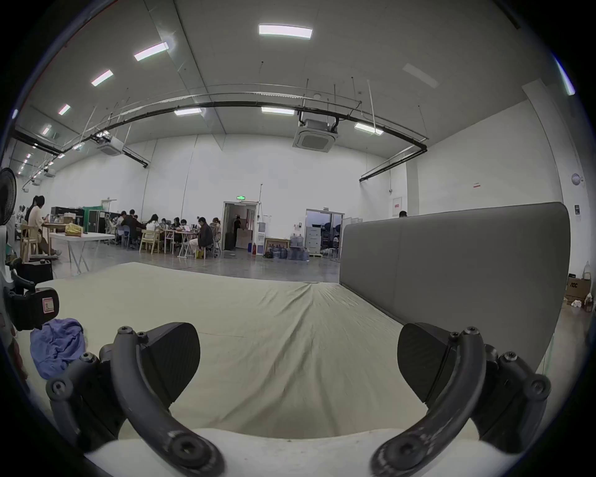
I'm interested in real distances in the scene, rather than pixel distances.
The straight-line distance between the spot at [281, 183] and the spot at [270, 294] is 668.0 centimetres.
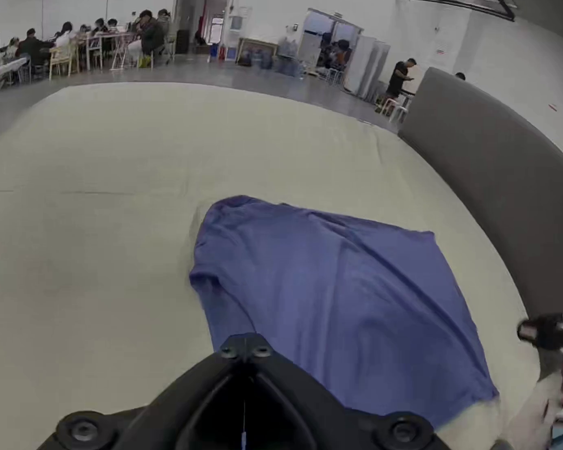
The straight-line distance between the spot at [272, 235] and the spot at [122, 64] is 494.3 centimetres.
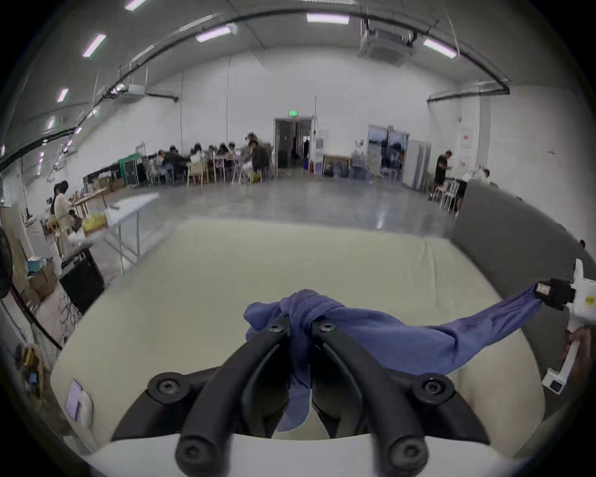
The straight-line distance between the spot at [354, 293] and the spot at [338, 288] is 6.0 centimetres.
